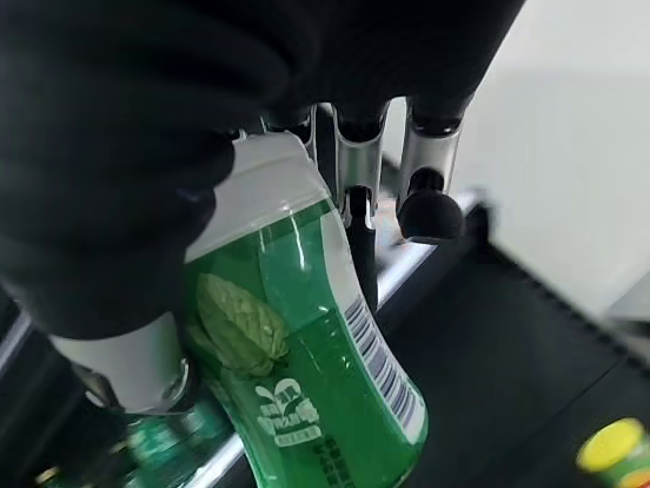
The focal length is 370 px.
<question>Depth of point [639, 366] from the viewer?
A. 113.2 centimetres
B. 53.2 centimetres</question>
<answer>B.</answer>
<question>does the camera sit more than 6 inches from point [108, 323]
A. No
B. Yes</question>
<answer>A.</answer>
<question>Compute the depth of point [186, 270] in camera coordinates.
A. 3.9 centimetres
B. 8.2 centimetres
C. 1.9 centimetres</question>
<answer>B.</answer>
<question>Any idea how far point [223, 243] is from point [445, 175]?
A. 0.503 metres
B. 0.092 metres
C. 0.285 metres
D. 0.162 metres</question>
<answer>B.</answer>
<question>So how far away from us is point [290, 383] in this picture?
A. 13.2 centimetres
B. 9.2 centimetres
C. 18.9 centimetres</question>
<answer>B.</answer>
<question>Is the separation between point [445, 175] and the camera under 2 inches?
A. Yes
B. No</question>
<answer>B.</answer>
